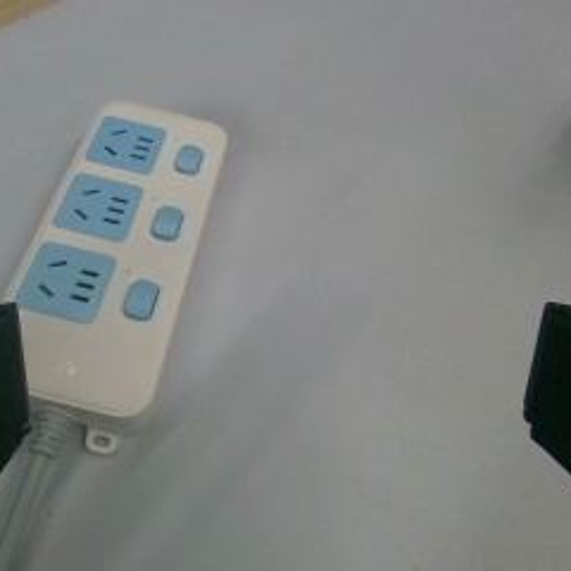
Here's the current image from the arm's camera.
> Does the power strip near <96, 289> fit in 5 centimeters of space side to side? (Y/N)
N
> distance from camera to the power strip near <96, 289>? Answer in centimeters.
22.0
